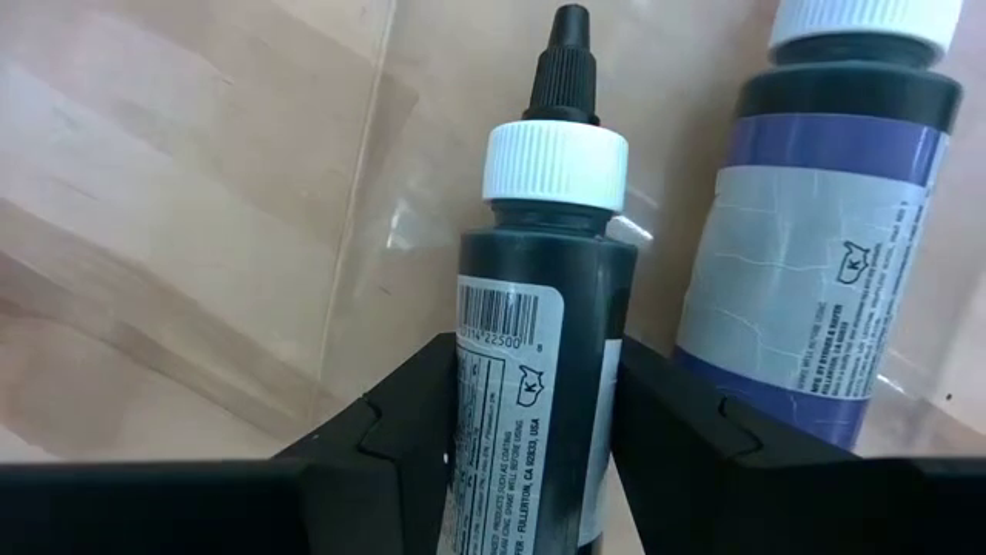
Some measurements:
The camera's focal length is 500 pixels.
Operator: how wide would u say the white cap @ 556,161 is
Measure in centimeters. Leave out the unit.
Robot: 1.3
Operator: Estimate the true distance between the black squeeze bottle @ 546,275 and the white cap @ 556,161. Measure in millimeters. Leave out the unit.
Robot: 19
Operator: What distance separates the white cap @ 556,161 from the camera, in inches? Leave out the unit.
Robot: 3.3
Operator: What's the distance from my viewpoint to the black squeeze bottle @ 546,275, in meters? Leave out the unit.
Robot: 0.082
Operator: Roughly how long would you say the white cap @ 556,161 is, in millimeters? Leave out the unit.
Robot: 24
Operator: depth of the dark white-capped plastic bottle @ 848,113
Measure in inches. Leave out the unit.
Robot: 3.2
